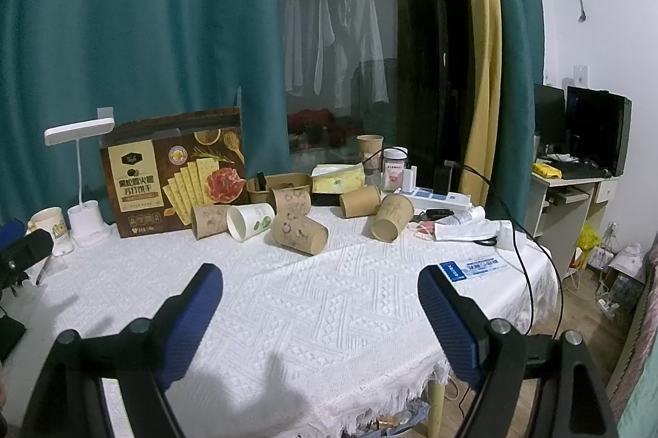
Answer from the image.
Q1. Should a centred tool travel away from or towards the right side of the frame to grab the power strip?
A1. towards

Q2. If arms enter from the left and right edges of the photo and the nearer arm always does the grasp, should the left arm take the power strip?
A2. no

